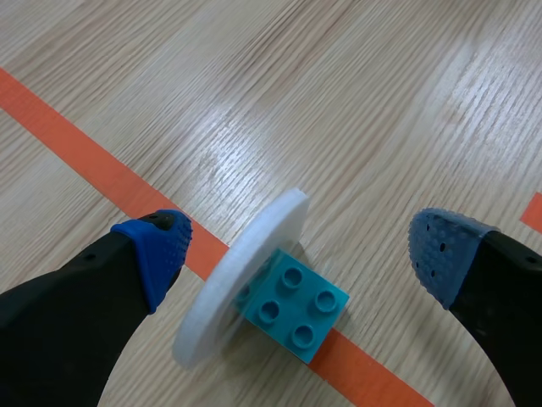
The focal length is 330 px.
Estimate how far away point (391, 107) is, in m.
0.185
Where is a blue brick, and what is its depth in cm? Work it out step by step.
Location: (290, 301)
Edges: (269, 335), (312, 272)
Apparent size = sqrt((312 - 269)^2 + (335 - 272)^2) = 76 px
Physical size: about 3.0 cm
Depth = focal length * physical size / apparent size = 330 * 3.0 / 76 = 13.0 cm
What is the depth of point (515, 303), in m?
0.076
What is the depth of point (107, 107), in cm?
20.1
